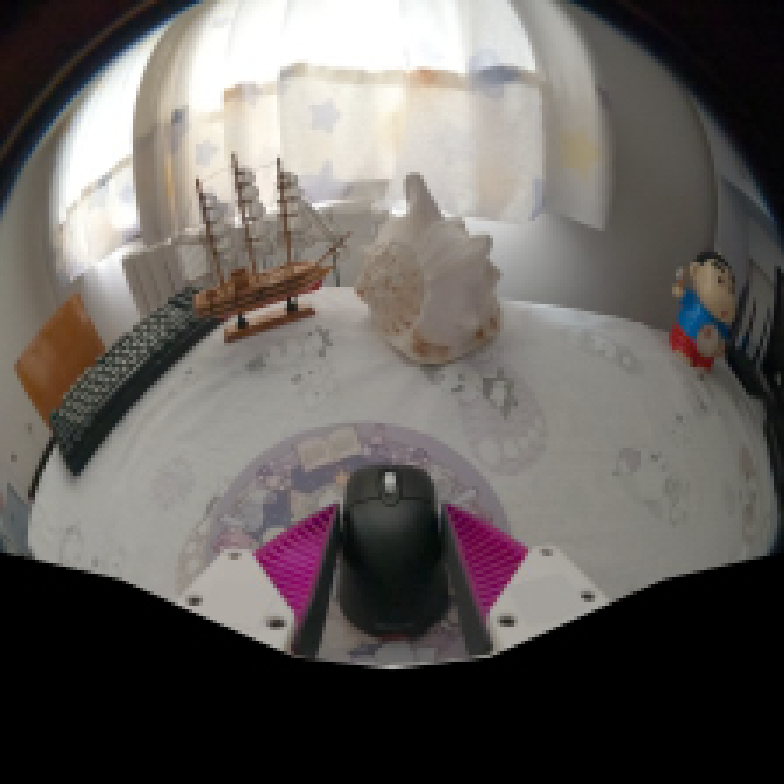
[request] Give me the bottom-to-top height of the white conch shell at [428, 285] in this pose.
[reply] 152 mm
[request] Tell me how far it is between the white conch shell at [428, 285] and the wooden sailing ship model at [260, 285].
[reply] 206 mm
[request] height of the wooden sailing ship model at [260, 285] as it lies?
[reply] 191 mm
